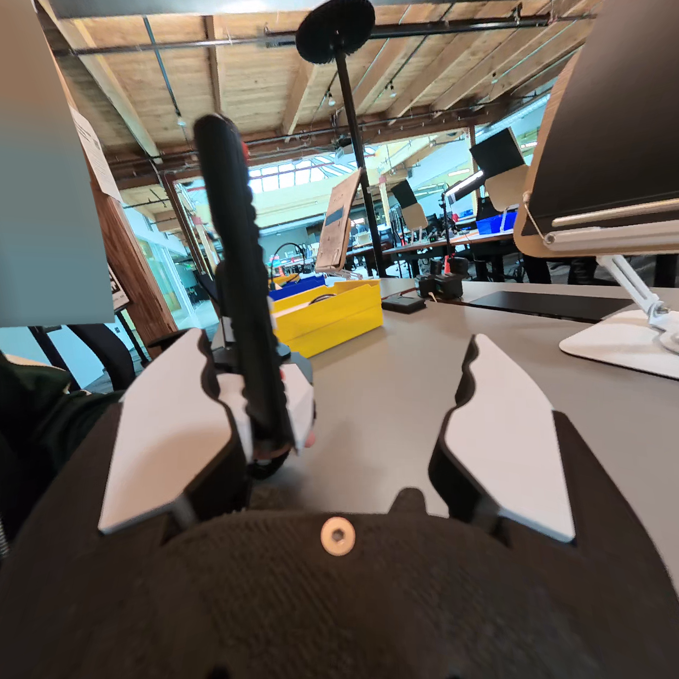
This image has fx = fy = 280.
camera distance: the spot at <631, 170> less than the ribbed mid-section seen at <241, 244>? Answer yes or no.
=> no
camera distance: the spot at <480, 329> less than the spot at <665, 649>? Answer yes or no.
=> no
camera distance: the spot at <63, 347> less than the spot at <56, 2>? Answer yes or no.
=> no
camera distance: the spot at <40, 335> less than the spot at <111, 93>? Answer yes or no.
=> yes
